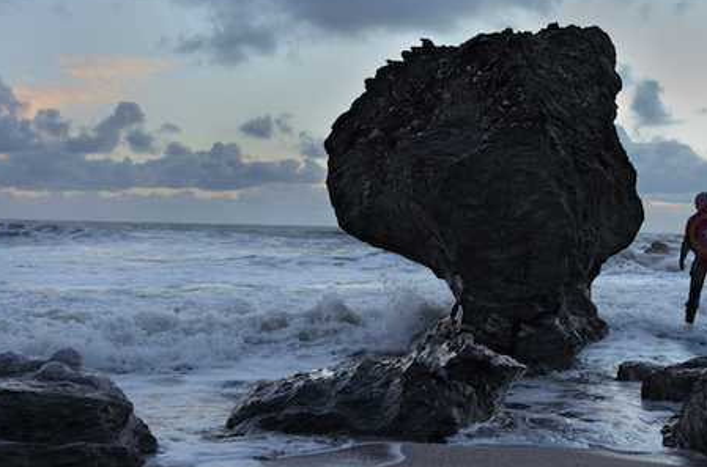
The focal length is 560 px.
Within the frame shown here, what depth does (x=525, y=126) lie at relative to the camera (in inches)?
219

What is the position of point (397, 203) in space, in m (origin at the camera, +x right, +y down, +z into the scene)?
(0.49, -0.33, 6.17)

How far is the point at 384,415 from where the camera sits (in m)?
3.74

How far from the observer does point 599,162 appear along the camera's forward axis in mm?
6350

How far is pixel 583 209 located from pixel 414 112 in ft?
7.15

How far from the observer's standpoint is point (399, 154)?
605 centimetres

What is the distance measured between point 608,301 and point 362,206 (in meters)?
5.27

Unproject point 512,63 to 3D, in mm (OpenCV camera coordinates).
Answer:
(1686, -1805, 5899)

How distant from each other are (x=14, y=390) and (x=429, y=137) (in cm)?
432

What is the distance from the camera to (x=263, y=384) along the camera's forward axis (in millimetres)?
4318

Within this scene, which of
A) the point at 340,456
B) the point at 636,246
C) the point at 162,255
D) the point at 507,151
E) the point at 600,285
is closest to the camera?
the point at 340,456

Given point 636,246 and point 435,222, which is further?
point 636,246

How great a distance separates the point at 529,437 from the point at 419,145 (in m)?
3.19

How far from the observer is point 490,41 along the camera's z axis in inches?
243

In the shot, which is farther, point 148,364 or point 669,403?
point 148,364

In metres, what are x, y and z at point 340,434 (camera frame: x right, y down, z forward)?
(-0.08, 1.30, 3.70)

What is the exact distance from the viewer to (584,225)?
6.28 meters

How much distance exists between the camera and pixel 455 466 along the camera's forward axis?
3014 mm

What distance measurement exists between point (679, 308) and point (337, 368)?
7313 millimetres

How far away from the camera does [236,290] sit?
11549 mm

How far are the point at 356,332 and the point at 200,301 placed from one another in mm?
3283

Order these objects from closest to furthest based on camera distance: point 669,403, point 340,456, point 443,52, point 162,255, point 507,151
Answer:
point 340,456 < point 669,403 < point 507,151 < point 443,52 < point 162,255

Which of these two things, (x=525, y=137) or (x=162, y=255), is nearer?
(x=525, y=137)
